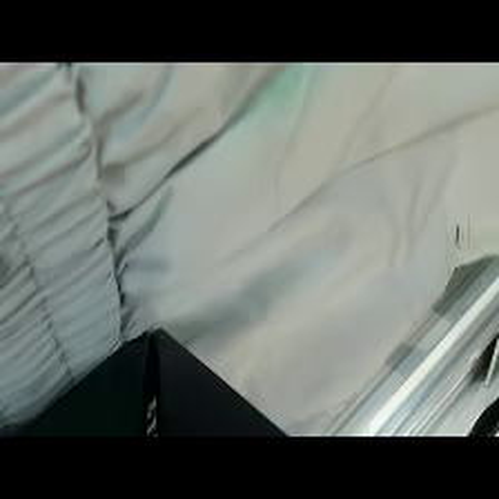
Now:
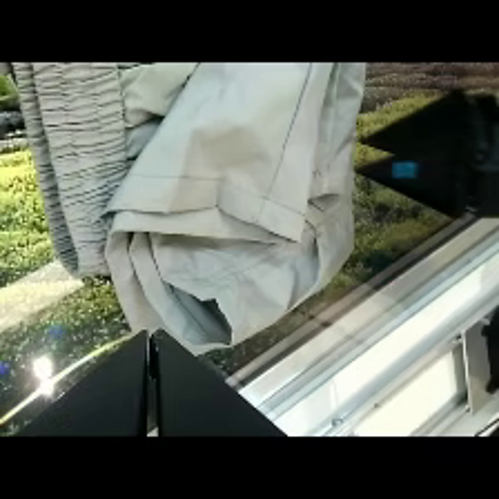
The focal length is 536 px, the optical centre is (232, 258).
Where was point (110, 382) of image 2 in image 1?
on the gripper
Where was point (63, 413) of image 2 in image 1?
on the gripper
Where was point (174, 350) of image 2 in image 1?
on the gripper
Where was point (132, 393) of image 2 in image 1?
on the gripper
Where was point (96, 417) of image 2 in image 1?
on the gripper
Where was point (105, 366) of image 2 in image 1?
on the gripper
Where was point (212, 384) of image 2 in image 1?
on the gripper
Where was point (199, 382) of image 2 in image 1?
on the gripper
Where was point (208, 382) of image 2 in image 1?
on the gripper
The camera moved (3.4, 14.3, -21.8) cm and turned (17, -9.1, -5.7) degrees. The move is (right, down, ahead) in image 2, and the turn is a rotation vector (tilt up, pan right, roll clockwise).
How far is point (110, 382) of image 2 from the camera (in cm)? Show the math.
Match in image 1: it moves with the camera, so can't triangulate
Estimated depth: about 12.2 cm
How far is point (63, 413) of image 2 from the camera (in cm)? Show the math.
Match in image 1: it moves with the camera, so can't triangulate
Estimated depth: about 10.6 cm
